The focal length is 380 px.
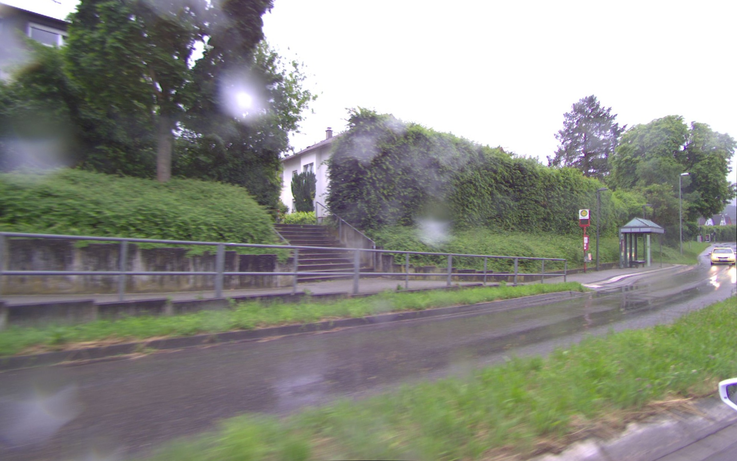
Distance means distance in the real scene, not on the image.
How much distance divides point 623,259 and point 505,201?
11535mm

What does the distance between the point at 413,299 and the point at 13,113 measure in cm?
1334

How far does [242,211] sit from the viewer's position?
955cm

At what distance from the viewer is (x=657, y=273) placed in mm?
20392

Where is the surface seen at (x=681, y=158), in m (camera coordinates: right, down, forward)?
(38.17, -8.80, 46.53)

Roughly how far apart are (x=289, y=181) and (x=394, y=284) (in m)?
31.7

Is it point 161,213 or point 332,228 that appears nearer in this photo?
point 161,213

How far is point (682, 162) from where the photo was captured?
47.9 metres

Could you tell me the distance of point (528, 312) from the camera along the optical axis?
36.3ft

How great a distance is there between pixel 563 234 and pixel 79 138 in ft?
80.3

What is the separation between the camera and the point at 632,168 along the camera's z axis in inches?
1684

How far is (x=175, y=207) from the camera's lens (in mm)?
8746

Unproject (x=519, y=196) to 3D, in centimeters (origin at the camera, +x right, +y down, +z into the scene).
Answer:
(806, -195, 2062)

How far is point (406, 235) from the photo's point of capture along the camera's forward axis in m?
13.0

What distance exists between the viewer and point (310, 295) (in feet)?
25.3

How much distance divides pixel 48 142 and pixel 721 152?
57637 millimetres

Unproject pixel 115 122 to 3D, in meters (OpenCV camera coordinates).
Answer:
(-8.97, -3.73, 13.26)

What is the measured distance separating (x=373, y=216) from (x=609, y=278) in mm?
11206

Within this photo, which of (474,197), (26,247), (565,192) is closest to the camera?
(26,247)

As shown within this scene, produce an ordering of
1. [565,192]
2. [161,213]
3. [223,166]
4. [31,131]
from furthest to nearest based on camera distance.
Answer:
1. [565,192]
2. [223,166]
3. [31,131]
4. [161,213]

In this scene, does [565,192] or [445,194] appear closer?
[445,194]

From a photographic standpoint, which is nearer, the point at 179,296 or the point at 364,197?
the point at 179,296

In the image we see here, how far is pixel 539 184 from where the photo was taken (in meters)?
21.4
